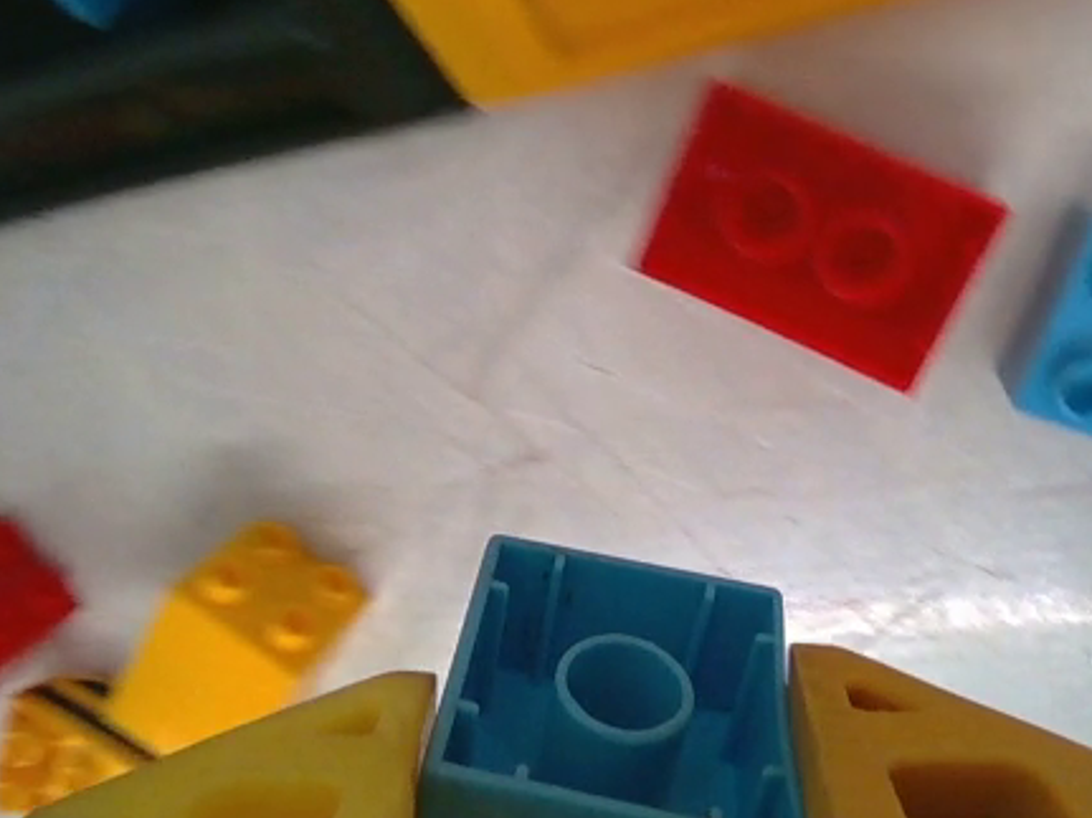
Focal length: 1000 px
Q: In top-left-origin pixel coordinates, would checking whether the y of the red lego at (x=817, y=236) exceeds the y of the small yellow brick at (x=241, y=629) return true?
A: No
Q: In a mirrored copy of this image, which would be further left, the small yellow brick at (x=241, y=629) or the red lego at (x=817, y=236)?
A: The red lego
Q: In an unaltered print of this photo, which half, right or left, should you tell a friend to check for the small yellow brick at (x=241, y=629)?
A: Left
